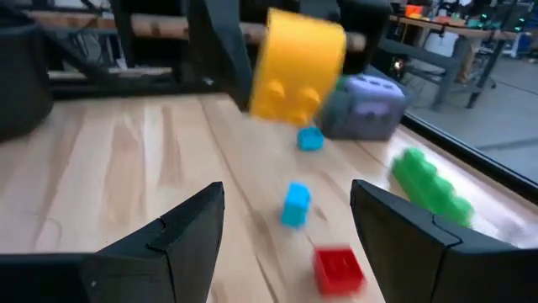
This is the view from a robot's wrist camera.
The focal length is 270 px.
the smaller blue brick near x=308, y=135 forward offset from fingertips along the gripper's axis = 29.0 cm.
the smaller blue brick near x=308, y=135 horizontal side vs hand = Right.
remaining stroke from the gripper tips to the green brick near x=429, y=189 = 17.3 cm.
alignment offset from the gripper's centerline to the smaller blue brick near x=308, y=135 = Right by 5.0 cm; down by 6.9 cm.
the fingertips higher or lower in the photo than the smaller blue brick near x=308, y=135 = Lower.
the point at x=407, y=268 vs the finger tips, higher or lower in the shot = Lower.
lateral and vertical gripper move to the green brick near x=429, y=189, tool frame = Right by 17.1 cm; down by 9.4 cm.
